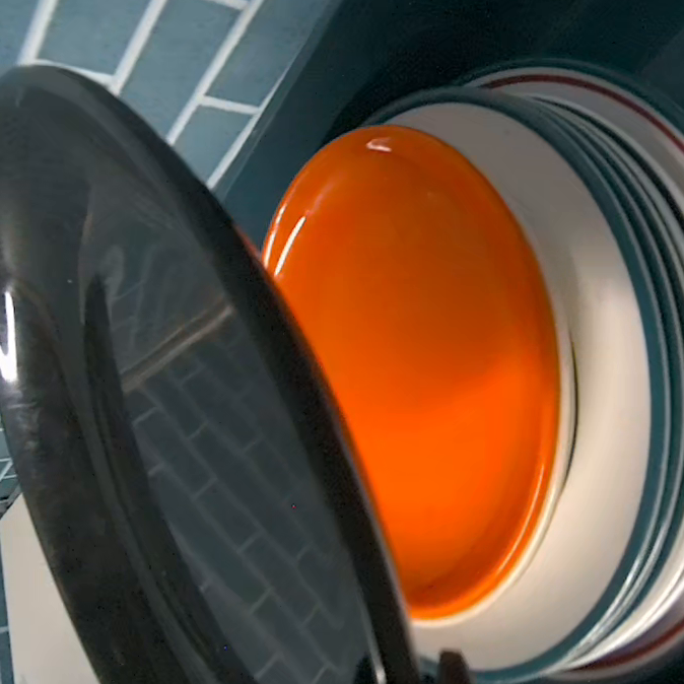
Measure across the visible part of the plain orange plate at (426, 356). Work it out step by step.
Real size ≈ 13.4 cm
Edge pixels: (349, 136), (523, 555)
Size in pixels = √((523 - 349)² + (555 - 136)²) = 454 px
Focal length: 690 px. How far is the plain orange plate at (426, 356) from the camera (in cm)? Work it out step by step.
Depth = focal length × real size / size in pixels = 690 × 13.4 / 454 = 20.4 cm
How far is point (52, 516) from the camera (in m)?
0.174
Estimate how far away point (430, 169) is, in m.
0.207
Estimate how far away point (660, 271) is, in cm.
17.7
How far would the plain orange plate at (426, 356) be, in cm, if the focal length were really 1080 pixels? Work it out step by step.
Depth = focal length × real size / size in pixels = 1080 × 13.4 / 454 = 31.9 cm
